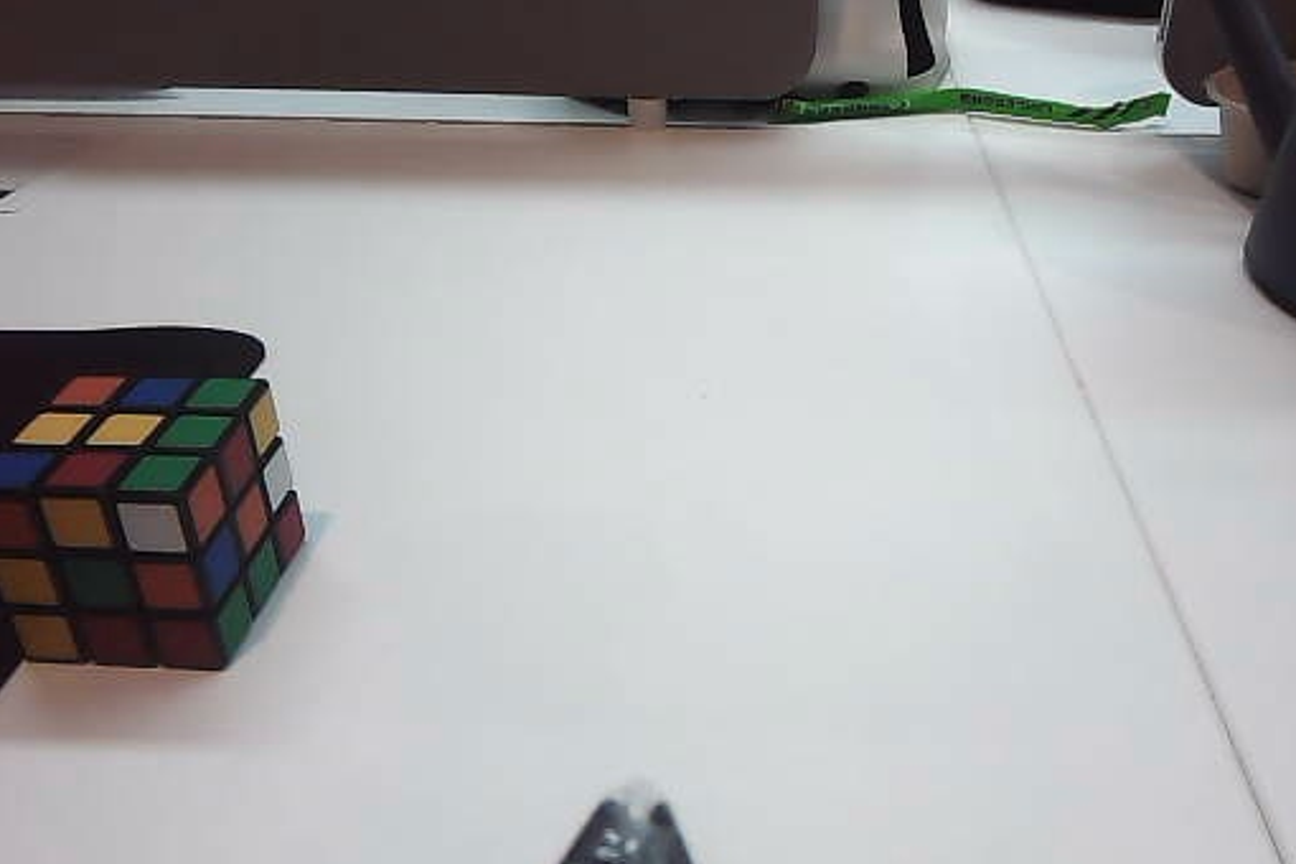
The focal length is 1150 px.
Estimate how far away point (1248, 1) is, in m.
0.55
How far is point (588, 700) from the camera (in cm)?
30.1
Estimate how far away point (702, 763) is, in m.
0.28
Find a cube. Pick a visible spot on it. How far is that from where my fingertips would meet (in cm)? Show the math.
Where the fingertips would meet: pixel (633, 804), depth ≈ 9.6 cm
Cube: pixel (135, 517), depth ≈ 28.7 cm
Ahead = object depth - fingertip depth = 28.7 - 9.6 = 19.1 cm
Right of the fingertips ≈ -14.1 cm
Down from the fingertips ≈ 0.3 cm
Distance = sqrt(ahead^2 + right^2 + down^2) = sqrt(19.1^2 + (-14.1)^2 + 0.3^2) = 23.7 cm
